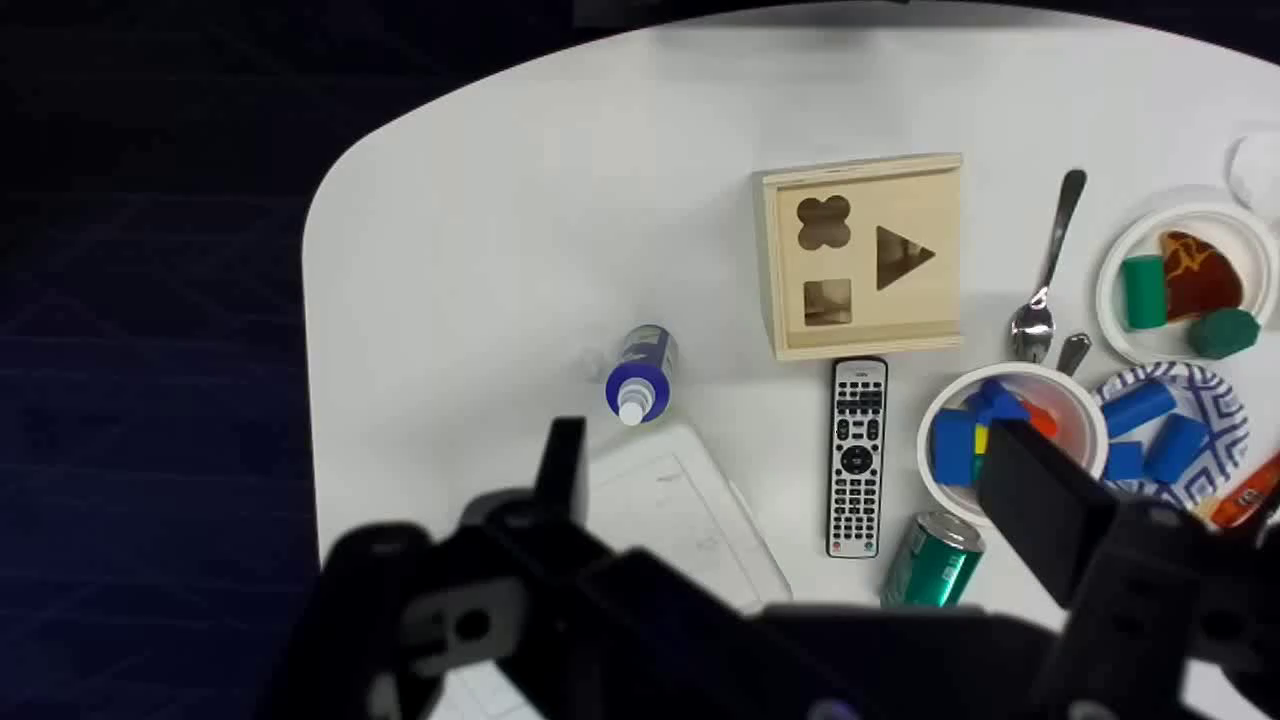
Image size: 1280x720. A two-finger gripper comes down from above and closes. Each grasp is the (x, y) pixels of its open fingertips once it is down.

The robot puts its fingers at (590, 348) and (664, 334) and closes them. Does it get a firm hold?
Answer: No

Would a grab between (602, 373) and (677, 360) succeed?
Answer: No

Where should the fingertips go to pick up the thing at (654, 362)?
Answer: [[587, 414], [687, 371]]

